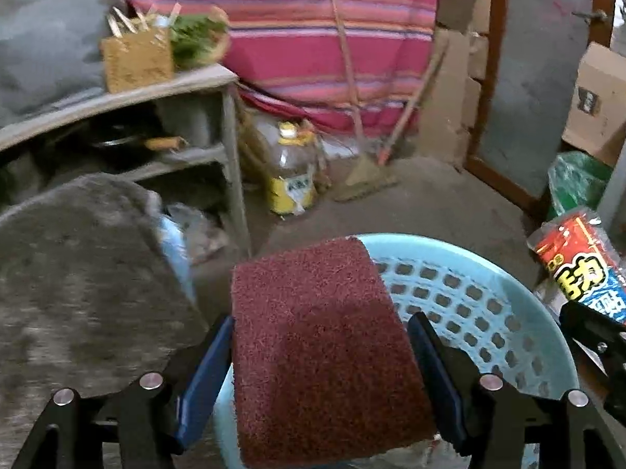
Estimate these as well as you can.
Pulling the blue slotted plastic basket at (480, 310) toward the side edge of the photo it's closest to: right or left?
Right

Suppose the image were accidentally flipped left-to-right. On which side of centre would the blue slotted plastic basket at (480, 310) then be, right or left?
Left

